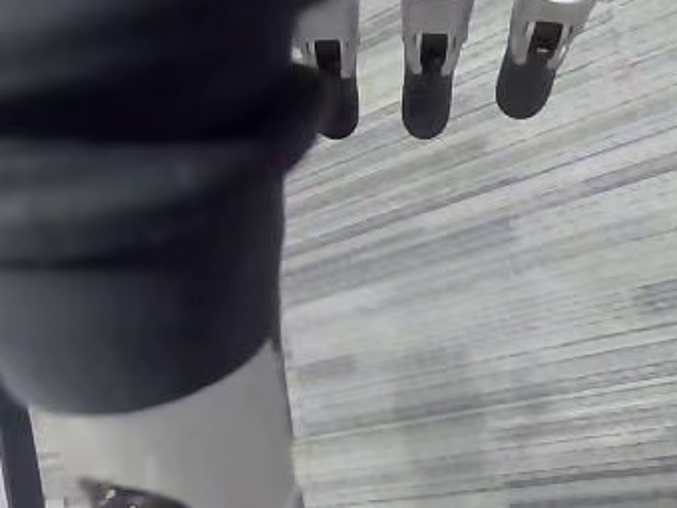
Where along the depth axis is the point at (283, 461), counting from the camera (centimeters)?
7.3
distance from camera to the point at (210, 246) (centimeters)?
5.3
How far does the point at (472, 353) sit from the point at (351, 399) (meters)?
0.180
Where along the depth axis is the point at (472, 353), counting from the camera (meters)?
0.691
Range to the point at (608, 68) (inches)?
24.8
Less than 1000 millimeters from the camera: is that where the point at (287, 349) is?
Yes.
